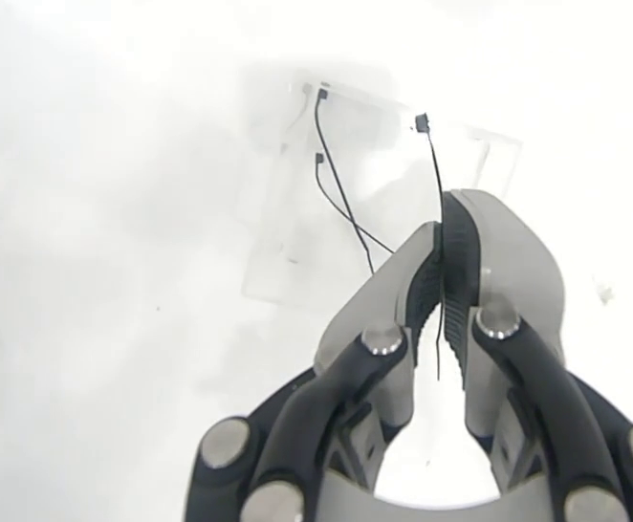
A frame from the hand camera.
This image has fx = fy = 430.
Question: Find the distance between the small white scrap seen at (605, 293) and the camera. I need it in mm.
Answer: 200 mm

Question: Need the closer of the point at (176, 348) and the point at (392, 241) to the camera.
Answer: the point at (392, 241)

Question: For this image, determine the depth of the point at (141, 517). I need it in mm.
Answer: 283 mm

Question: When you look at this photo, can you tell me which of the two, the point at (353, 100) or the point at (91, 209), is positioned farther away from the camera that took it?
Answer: the point at (91, 209)

